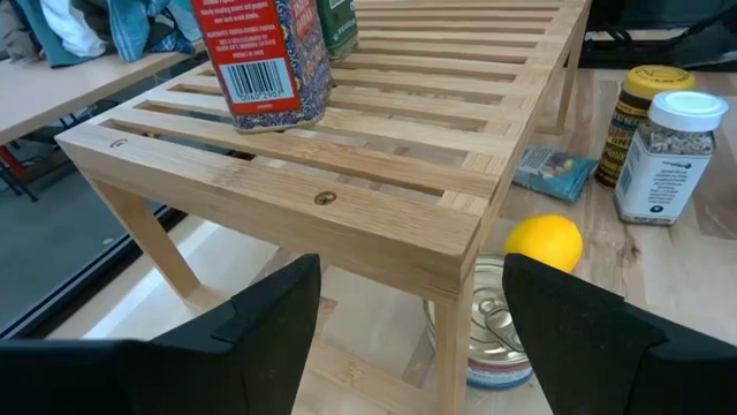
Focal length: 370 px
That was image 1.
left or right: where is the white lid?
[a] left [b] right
b
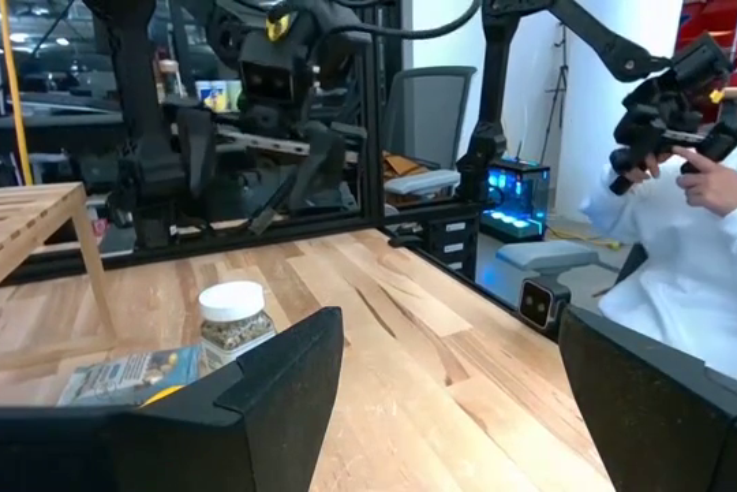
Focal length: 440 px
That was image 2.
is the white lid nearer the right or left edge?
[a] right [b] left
b
